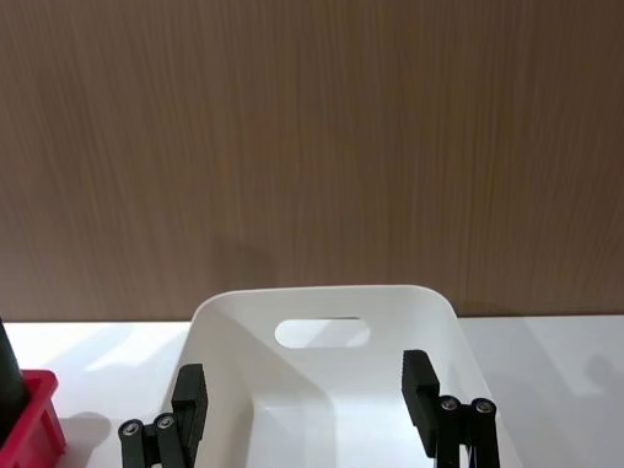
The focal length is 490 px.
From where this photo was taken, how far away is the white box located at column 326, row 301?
Roughly 39.5 cm.
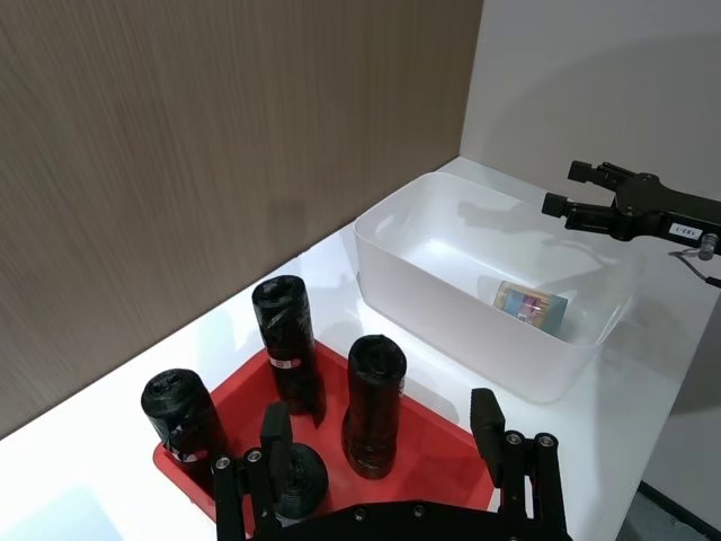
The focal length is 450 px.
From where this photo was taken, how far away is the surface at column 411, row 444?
Roughly 42.4 cm.
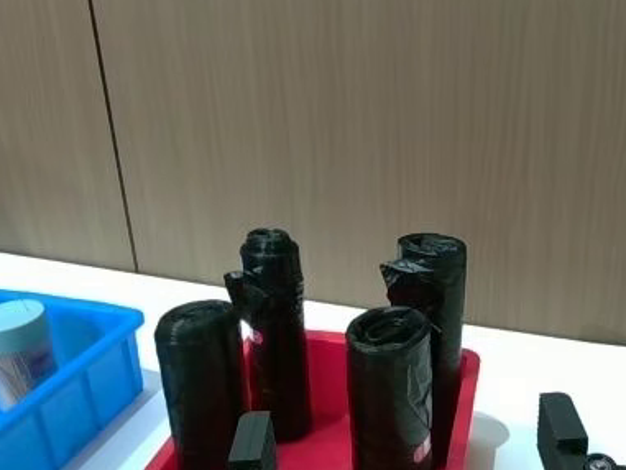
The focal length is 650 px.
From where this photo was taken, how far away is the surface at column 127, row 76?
Roughly 68.7 cm.
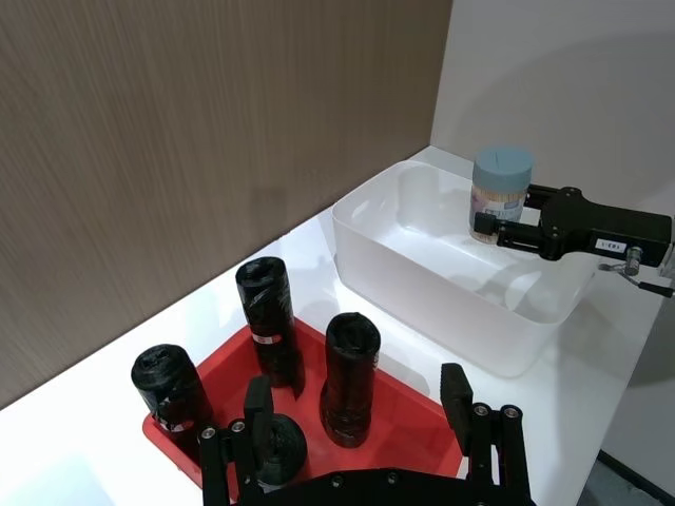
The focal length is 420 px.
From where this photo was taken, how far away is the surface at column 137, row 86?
Roughly 40.1 cm.
